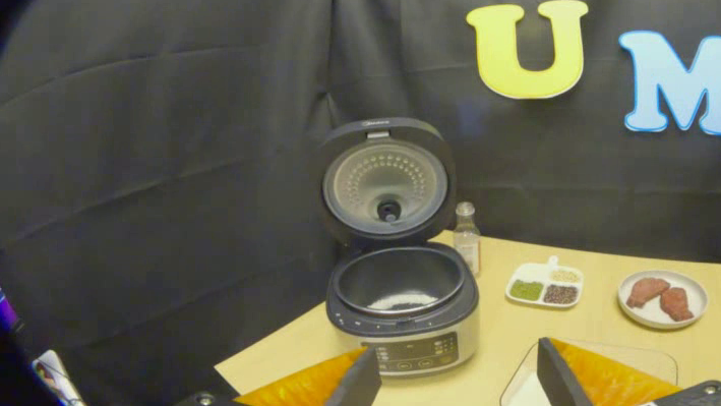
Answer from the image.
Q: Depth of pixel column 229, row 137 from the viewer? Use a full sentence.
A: From the lens, pixel column 229, row 137 is about 95.6 cm away.
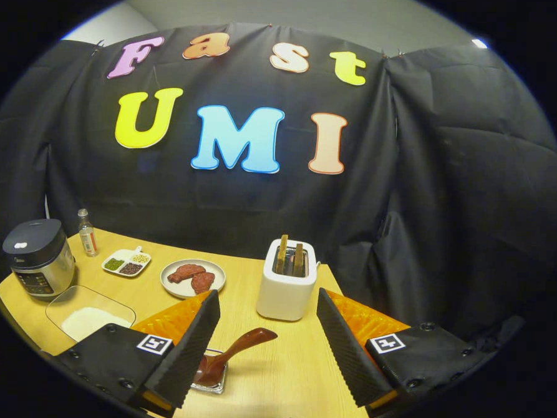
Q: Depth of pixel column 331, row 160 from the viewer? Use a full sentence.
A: From the lens, pixel column 331, row 160 is about 79.6 cm away.
